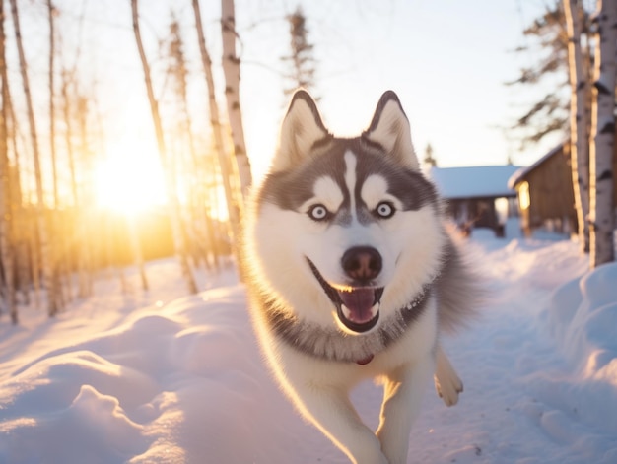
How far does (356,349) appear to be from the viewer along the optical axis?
89.6 inches

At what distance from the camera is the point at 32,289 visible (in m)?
23.5

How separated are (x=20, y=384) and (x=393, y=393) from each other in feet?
7.01

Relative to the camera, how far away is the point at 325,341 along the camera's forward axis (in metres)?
2.29

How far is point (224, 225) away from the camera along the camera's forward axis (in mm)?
26922

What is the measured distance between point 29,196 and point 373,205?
22.8 m

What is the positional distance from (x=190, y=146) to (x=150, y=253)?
19.3 meters

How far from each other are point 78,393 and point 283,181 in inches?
68.1

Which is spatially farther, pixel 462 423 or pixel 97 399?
pixel 462 423

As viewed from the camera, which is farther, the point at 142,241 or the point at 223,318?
the point at 142,241

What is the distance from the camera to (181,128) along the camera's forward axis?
20281mm

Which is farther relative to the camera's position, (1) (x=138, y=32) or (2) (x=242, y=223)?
(1) (x=138, y=32)

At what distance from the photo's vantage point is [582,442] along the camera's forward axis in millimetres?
2461

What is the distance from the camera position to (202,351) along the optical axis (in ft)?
11.1

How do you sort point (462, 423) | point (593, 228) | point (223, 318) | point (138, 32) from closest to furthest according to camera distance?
point (462, 423) → point (223, 318) → point (593, 228) → point (138, 32)

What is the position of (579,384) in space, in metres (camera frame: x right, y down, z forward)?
(1.89, 1.07, 3.05)

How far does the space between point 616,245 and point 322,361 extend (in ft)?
39.3

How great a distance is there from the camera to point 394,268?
2.02m

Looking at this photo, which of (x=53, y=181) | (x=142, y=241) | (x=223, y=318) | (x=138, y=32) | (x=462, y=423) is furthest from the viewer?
(x=142, y=241)

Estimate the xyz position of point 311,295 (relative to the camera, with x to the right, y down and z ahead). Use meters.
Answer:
(0.02, 0.33, 2.30)

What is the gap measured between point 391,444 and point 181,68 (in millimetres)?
15878

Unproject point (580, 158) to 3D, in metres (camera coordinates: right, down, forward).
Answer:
(5.06, -1.38, 8.14)

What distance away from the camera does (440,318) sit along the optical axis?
3211 mm
